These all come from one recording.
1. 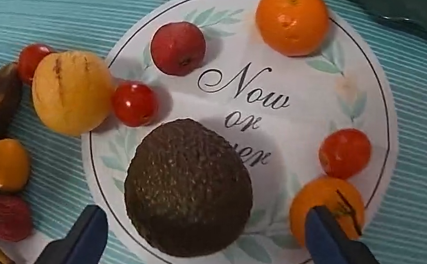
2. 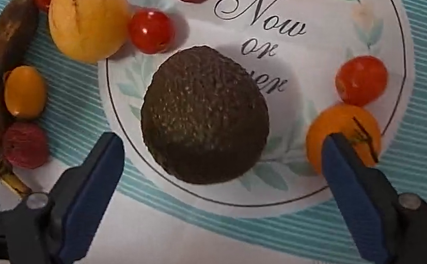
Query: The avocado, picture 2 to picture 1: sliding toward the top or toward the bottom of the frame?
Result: Toward the bottom
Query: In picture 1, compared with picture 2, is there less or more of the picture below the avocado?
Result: Less
